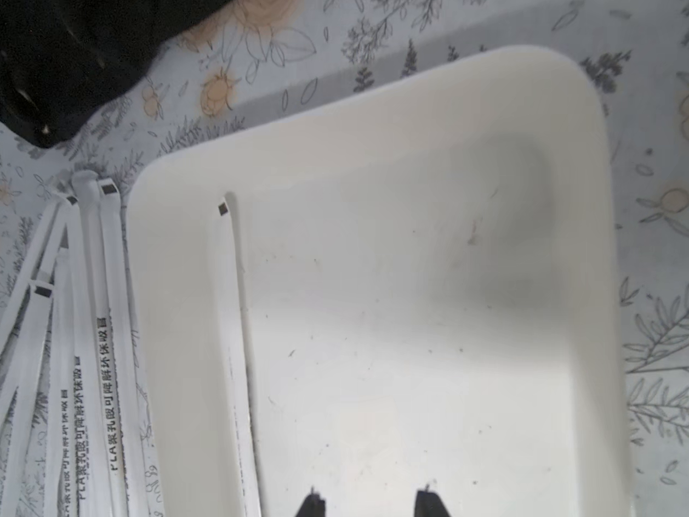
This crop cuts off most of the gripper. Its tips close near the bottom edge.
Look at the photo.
fingertip-to-storage box at pixel (418, 287) lateral offset:
Right: 0.8 inches
required lateral move for the single straw at pixel (236, 344):
Left
the storage box at pixel (418, 287) camera range:
6.3 inches
vertical aim offset for the storage box at pixel (418, 287), gripper frame:
Up: 0.9 inches
forward distance from the jaw tips along the tool axis to the single straw at pixel (236, 344):
3.9 inches
